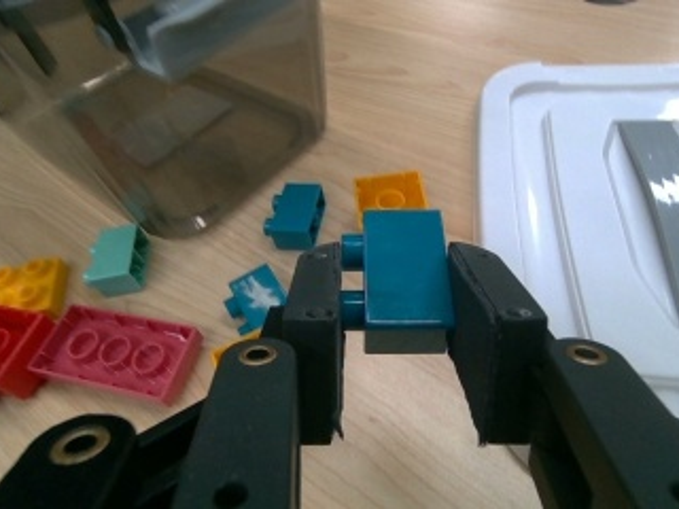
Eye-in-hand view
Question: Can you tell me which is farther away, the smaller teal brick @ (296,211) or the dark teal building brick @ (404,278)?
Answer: the smaller teal brick

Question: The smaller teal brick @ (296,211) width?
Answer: 27 millimeters

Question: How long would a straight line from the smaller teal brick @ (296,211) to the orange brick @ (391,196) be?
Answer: 46 millimeters

